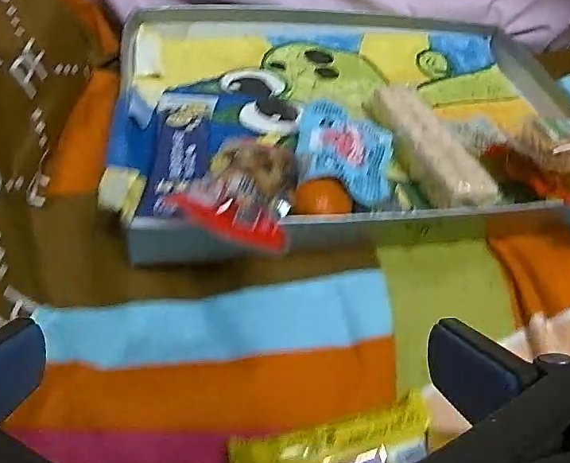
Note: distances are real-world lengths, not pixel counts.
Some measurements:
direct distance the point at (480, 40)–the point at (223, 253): 368 millimetres
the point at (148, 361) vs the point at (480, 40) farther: The point at (480, 40)
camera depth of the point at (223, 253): 329 millimetres
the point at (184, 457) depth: 261 millimetres
